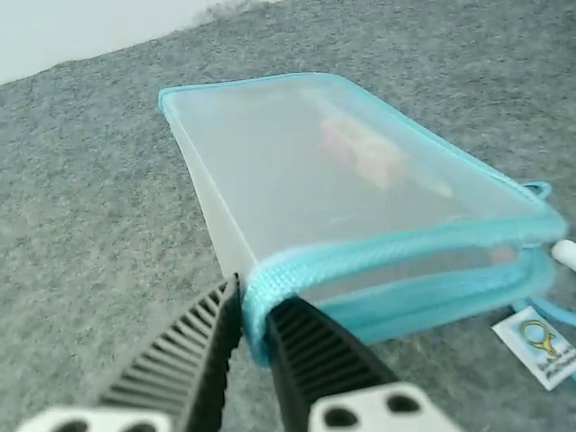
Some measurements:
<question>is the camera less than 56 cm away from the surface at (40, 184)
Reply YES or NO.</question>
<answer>YES.</answer>
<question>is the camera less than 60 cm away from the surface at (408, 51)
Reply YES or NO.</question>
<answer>YES.</answer>
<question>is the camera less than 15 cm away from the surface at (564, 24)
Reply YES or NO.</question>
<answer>NO.</answer>
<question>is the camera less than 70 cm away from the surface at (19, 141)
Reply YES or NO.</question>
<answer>YES.</answer>
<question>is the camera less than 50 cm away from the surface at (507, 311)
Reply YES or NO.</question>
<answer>YES.</answer>
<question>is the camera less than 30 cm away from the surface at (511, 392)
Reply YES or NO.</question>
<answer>YES.</answer>
